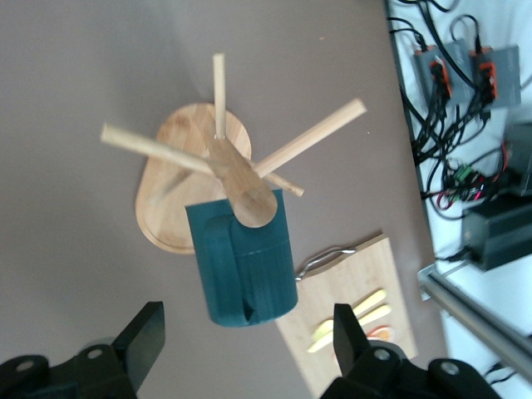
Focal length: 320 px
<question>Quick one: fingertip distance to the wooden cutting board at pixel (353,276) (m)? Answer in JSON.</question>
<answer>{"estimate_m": 0.444}</answer>
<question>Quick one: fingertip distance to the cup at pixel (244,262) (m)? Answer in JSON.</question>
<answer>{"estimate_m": 0.056}</answer>
